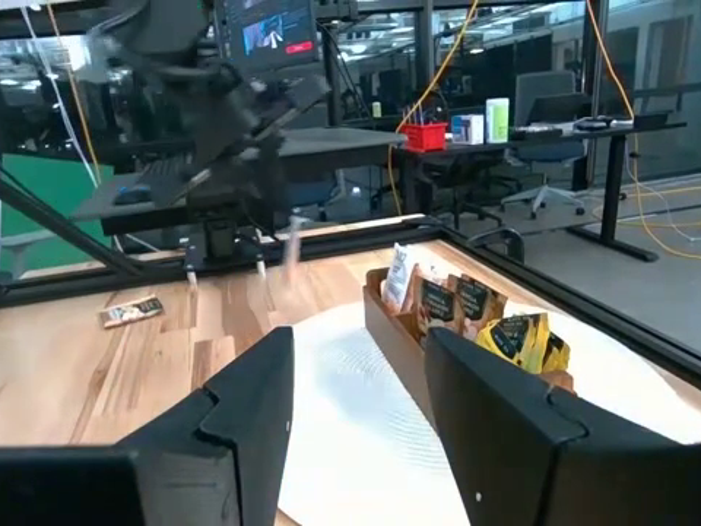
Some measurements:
> Distance of the point at [279, 414] from camera < 20 cm?
yes
> please estimate depth for the point at [440, 477]
Use centimetres. Answer in a sentence.
It's 32 cm away.
> What's the z-distance of the point at [542, 75] from the camera, in centimetres? Answer in a sentence.
It's 297 cm away.
> depth from camera for the point at [276, 120]
Use centimetres. Tell me briefly.
Somewhere near 40 cm.
> Which lies at a shorter distance from the camera: the point at [171, 89] or the point at [504, 103]? Answer in a sentence.
The closer one is the point at [171, 89].
